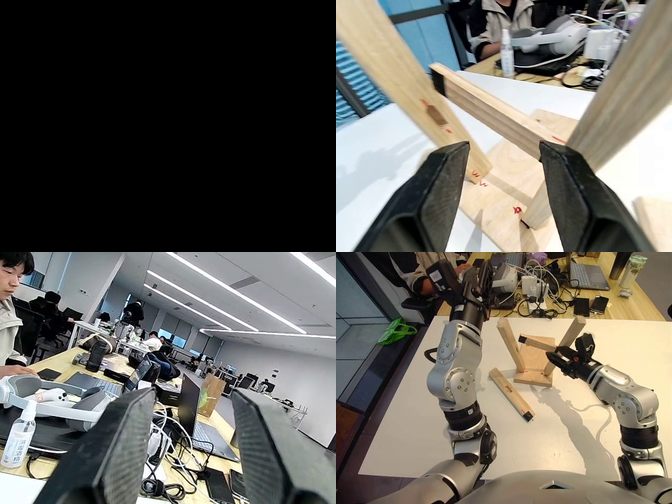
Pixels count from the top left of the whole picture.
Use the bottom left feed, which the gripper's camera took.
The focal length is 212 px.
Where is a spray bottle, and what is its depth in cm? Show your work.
Location: (20, 436)
Opposite edges: (8, 467), (34, 399)
Size in pixels = √((34 − 8)² + (467 − 399)²) = 73 px
Real size ≈ 14.5 cm
Distance = focal length × real size / size in pixels = 212 × 14.5 / 73 = 42.1 cm
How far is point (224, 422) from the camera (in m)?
1.535
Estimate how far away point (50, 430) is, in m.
0.549
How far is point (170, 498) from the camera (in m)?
0.515
